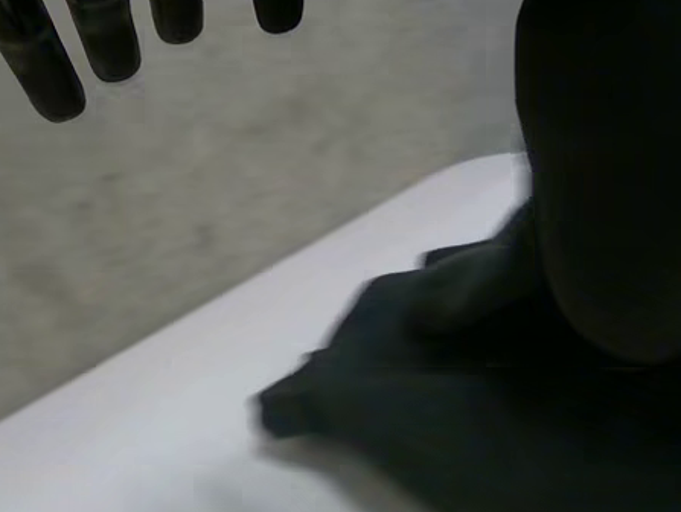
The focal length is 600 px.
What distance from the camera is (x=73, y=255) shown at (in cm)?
58.0

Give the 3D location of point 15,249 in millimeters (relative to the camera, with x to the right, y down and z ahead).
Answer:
(-309, -7, 545)

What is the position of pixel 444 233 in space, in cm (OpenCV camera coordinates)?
(10.1, -2.2, 59.9)

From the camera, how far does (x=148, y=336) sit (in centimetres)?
63.1

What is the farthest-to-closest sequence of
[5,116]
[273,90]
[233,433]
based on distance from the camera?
[273,90]
[5,116]
[233,433]

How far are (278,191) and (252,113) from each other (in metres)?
0.100

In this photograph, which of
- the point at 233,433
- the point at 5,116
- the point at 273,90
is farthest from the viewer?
the point at 273,90

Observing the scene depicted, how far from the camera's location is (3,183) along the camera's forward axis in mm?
538

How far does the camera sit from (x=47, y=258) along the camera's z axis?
1.849 feet

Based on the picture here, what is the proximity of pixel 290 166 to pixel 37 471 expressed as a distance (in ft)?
1.527

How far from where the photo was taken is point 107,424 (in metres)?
0.444

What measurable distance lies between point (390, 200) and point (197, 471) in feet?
1.887

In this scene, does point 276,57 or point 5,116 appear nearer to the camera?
point 5,116

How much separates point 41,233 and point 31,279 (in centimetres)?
4.5

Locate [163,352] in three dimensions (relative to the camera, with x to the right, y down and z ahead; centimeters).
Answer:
(-16.9, 9.2, 56.1)

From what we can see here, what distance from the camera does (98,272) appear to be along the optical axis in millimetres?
596

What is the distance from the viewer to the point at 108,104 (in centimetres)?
60.3

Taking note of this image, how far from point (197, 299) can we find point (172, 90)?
23.6 cm

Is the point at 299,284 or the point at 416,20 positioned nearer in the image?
the point at 299,284

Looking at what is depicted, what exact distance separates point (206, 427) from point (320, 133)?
0.489 m

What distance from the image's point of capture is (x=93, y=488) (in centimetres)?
35.8

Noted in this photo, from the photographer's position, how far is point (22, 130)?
1.797 ft

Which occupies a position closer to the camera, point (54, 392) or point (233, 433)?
point (233, 433)
